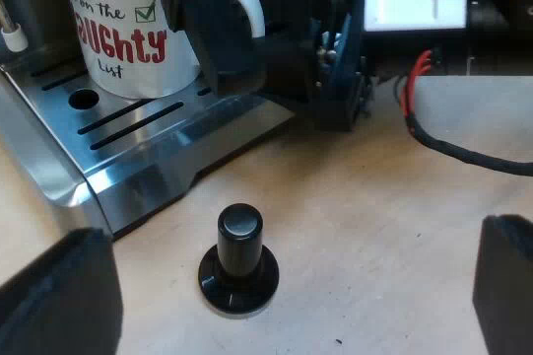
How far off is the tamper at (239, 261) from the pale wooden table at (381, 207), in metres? I get 0.127 m.
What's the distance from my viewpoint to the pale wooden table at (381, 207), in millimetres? Around 419 mm.
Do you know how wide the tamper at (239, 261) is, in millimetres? Maybe 46 mm.
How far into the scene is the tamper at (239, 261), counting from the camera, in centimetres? That's 33.6 cm.
